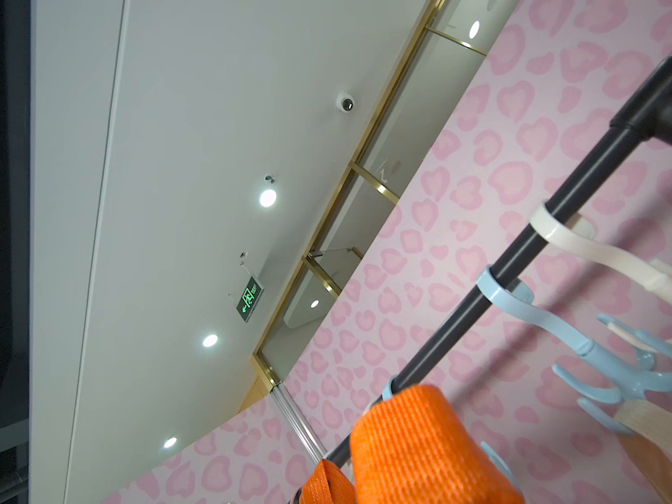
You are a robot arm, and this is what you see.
how far the point at (420,172) from the point at (653,208)
In m, please. Round it.

0.39 m.

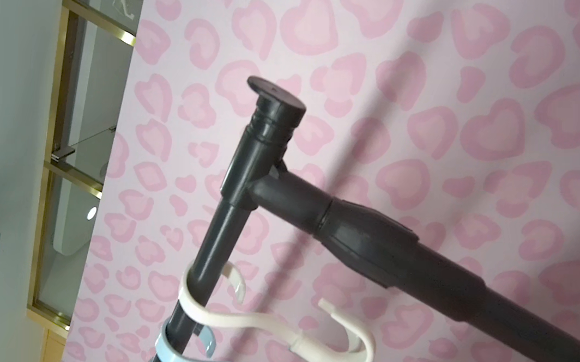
how far the point at (549,158) from the point at (286,35)
In m, please. Round it.

0.35 m.

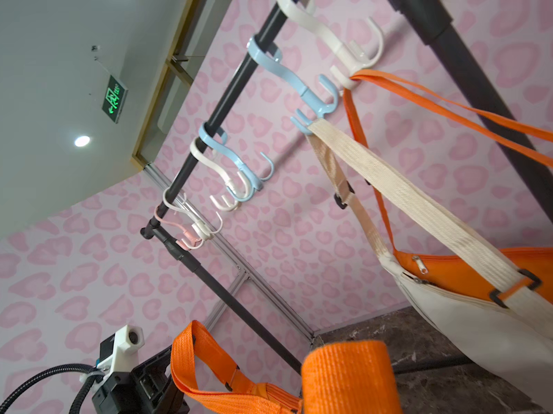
how far the point at (281,93) from the point at (250,233)
In m, please. Round it.

0.47 m.

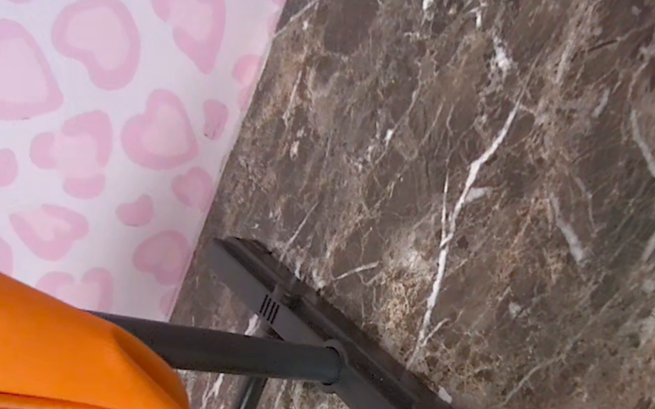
how far the point at (402,110) from the point at (140,119)
In m, please. Round it.

0.27 m.

